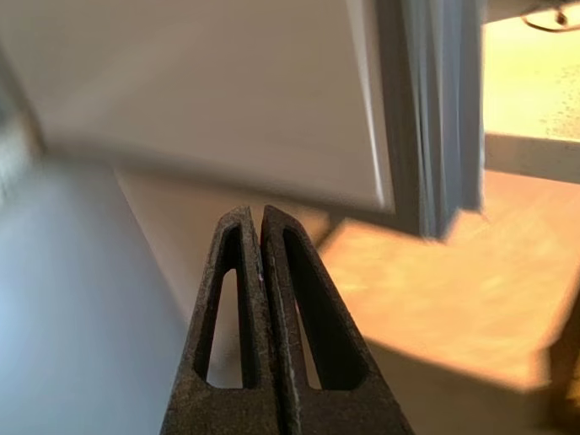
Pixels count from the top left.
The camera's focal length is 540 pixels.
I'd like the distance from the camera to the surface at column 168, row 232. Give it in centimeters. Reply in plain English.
From where the picture was taken, the surface at column 168, row 232 is about 103.6 cm away.
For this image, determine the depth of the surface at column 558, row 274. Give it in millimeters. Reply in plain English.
The camera sees the surface at column 558, row 274 at a depth of 1393 mm.
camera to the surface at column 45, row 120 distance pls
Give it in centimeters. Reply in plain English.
From the lens, the surface at column 45, row 120 is about 68.6 cm away.
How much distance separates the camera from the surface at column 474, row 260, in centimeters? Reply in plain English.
Along the camera's viewing axis, the surface at column 474, row 260 is 147.9 cm out.
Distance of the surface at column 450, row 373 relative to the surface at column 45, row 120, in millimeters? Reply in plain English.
Taking depth into account, the surface at column 45, row 120 and the surface at column 450, row 373 are 990 mm apart.
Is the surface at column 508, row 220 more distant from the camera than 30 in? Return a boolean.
True
